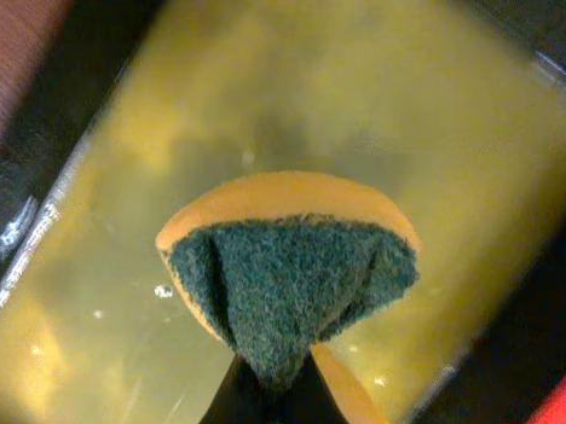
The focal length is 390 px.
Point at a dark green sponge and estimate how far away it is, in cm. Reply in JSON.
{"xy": [286, 277], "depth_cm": 7.4}
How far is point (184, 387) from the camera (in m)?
0.167
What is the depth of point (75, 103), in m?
0.132
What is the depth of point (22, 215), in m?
0.144
